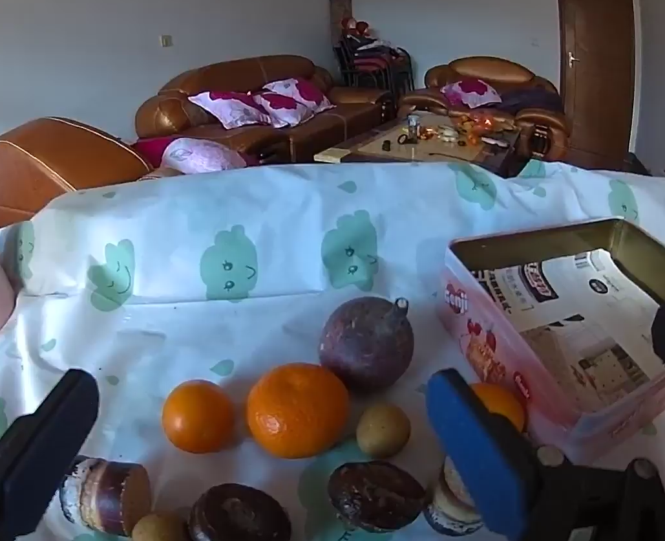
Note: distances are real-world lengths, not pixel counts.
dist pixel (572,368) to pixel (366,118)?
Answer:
311.5 cm
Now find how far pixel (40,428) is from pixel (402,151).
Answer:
175.9 cm
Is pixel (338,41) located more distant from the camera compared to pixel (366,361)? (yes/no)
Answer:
Yes
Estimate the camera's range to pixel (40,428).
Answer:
6.3 cm
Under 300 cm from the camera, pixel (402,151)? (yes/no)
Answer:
Yes
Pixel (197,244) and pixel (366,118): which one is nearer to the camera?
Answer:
Pixel (197,244)
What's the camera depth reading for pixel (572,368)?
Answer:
20.7 cm
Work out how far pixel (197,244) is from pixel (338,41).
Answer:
444.5 cm
